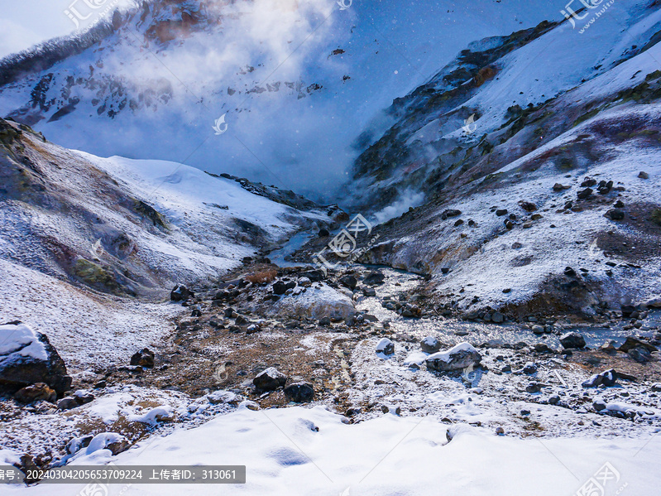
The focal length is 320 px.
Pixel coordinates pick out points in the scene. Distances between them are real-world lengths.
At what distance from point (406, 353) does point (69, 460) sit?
7632 mm

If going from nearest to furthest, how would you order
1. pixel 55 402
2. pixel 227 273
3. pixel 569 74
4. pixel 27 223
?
pixel 55 402 < pixel 27 223 < pixel 227 273 < pixel 569 74

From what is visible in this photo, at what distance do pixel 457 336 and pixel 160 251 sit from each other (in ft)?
57.6

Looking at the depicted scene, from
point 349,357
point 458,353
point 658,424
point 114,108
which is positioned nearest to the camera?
point 658,424

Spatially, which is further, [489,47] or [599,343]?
[489,47]

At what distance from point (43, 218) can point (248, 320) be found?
10.8 m

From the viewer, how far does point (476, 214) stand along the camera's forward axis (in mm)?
19505

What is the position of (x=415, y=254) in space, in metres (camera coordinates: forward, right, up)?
(19.93, 5.33, -0.42)

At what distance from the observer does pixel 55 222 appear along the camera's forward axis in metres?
15.7

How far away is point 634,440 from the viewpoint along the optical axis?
15.1ft

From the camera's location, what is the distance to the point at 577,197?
16.6m

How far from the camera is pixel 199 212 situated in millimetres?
31235

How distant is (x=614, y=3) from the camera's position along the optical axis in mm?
46725

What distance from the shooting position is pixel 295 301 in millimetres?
14473

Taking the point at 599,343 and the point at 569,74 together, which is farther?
the point at 569,74

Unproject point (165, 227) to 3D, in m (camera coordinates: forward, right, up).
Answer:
(24.81, -12.25, 1.53)

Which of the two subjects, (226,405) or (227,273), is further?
(227,273)

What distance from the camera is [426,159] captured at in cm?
4422

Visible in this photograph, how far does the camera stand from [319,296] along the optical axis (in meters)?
14.4

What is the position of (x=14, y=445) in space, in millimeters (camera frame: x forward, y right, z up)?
(5030, -4651, -2922)

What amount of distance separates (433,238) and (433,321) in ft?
27.2

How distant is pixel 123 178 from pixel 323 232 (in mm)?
18539

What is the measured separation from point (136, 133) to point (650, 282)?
89.3 meters
